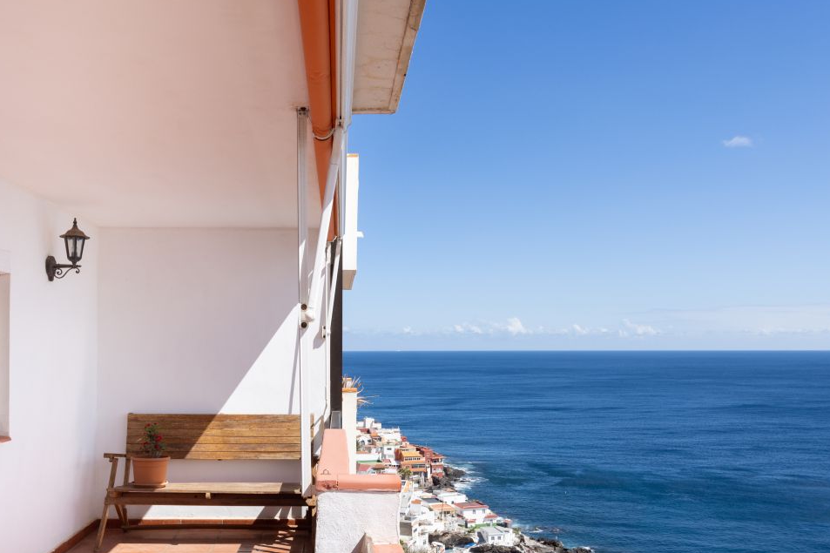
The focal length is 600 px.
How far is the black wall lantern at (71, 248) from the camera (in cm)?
384.8
